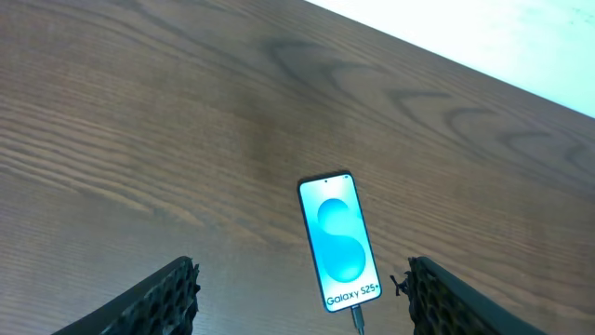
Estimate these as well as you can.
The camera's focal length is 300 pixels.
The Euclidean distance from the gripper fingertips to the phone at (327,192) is 28.5 cm.
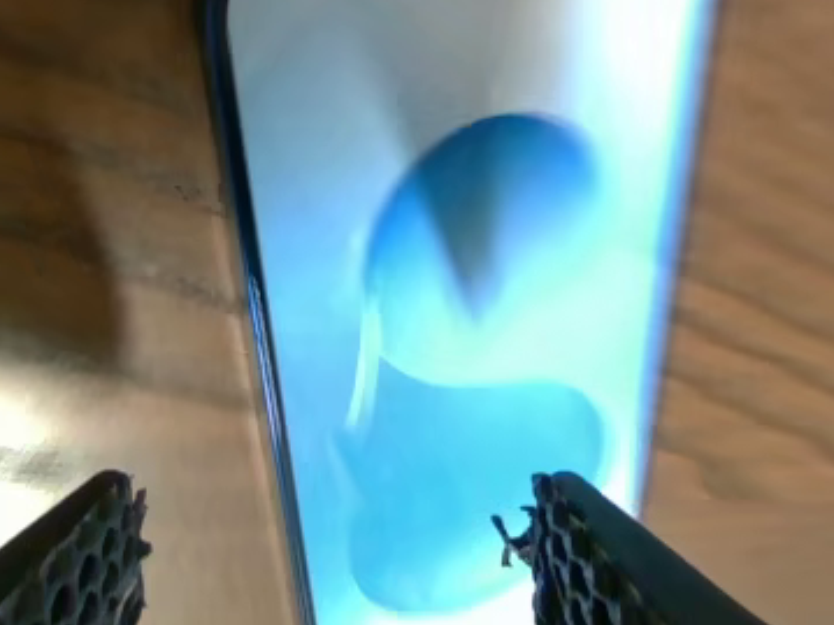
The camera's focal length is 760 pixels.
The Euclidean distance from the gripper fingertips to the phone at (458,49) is 6.3 cm.
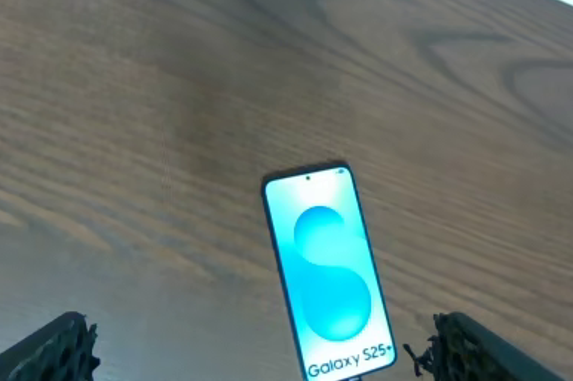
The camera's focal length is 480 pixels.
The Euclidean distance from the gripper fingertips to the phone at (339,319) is 28.1 cm.
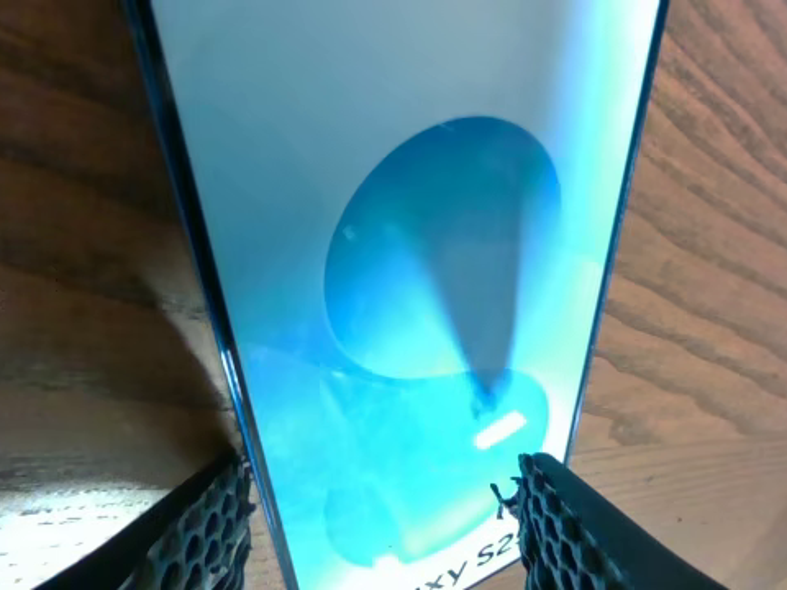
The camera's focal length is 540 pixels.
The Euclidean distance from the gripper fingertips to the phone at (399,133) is 6.1 cm.
